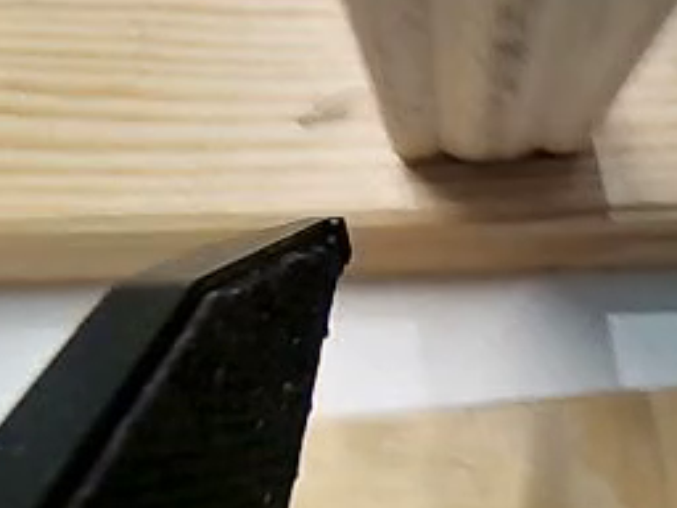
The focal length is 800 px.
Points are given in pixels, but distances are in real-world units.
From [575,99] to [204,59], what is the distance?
88mm

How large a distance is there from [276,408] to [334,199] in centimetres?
7.3

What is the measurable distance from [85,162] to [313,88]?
4.6 centimetres

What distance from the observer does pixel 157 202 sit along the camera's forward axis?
168mm

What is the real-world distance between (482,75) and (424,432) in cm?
7.1

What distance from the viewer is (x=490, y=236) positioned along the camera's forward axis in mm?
151

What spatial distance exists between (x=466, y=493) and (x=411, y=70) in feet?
0.249

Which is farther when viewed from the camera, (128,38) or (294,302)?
(128,38)

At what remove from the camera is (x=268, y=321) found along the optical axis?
8.5 cm

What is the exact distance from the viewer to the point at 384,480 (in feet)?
0.489

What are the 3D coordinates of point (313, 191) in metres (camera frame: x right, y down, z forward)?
(-0.004, -0.012, 0.159)

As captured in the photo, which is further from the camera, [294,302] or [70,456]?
[294,302]

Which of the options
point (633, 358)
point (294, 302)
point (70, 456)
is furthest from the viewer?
point (633, 358)

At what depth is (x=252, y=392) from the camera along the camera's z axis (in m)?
0.082

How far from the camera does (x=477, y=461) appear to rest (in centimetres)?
14.5

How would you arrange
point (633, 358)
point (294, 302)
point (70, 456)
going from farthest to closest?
point (633, 358) > point (294, 302) > point (70, 456)

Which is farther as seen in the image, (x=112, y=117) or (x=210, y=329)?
(x=112, y=117)

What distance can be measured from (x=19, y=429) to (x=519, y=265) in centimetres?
11.1

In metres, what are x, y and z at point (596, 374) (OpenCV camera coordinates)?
(0.050, 0.025, 0.155)

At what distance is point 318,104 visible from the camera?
165 millimetres

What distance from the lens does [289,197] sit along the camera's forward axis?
0.160 metres

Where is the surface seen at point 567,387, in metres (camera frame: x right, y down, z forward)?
(0.044, 0.027, 0.156)

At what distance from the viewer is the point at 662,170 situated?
14.0cm
